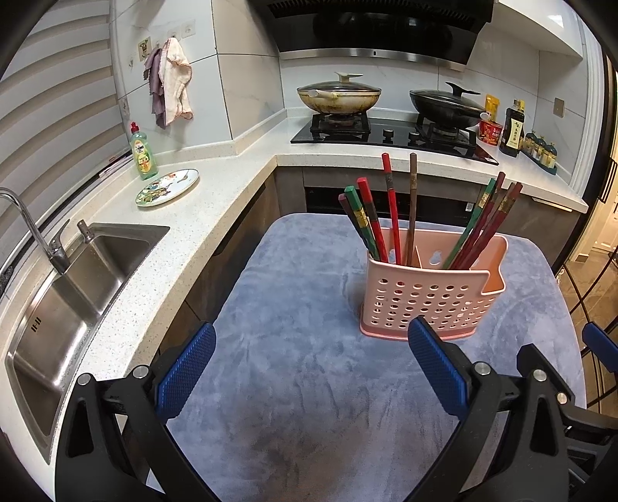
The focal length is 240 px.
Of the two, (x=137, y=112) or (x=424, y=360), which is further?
(x=137, y=112)

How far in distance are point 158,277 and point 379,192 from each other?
25.39 inches

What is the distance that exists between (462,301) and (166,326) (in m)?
0.405

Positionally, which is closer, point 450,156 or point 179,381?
point 179,381

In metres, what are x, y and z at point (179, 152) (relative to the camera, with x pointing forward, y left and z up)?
(0.721, 0.476, 0.357)

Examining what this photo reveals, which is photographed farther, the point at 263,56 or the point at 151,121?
the point at 263,56

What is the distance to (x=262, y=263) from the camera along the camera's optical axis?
439 mm

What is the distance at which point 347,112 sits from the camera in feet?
2.413

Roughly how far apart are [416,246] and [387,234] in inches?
1.59

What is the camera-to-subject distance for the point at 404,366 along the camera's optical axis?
0.270m

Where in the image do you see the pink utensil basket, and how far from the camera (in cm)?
(429, 297), 23.3 cm

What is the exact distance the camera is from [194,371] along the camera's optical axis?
0.280 ft

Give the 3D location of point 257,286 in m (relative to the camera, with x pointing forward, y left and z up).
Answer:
(0.399, 0.090, -0.062)

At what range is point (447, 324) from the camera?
0.865ft

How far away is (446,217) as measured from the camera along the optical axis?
714 millimetres

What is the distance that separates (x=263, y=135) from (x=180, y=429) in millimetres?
952

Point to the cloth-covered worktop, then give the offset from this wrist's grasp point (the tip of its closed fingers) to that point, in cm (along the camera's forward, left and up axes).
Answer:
(301,294), offset (24.9, 1.2, -3.5)

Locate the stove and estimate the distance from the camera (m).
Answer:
(390, 131), 0.691 m

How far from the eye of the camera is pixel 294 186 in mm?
758

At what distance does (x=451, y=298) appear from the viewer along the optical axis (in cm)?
22.7
